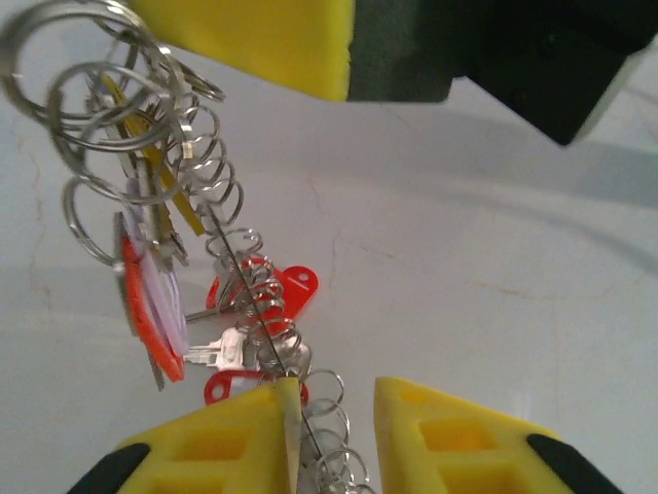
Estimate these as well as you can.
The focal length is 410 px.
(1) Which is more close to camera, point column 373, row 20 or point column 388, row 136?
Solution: point column 373, row 20
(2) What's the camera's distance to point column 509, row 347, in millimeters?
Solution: 219 millimeters
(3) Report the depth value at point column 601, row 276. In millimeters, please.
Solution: 254 millimeters
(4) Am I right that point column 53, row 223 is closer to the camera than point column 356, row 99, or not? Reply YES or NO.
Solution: NO
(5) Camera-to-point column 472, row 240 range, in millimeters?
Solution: 259 millimeters
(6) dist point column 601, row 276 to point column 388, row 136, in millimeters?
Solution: 173 millimeters
